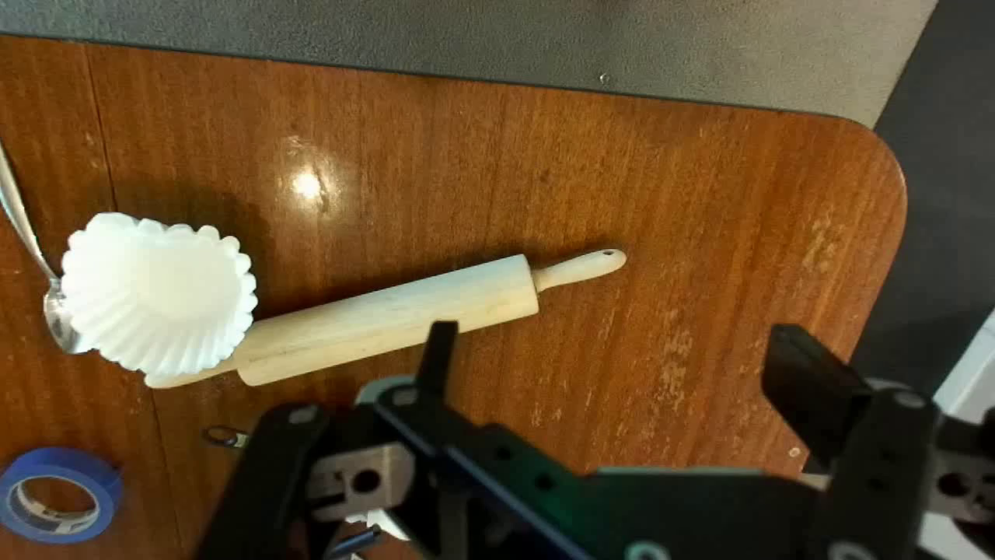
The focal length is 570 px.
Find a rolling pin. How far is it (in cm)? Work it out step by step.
Location: (350, 329)
Opposite edges: (145, 382), (625, 258)
Size in pixels = √((625 − 145)² + (382 − 258)²) = 496 px
Actual size ≈ 45.8 cm
Depth = focal length × actual size / size in pixels = 570 × 45.8 / 496 = 52.6 cm
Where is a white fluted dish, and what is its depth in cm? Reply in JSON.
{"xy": [157, 281], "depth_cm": 46.9}
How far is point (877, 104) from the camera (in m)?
1.38
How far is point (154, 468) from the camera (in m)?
0.60
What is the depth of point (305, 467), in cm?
9.4
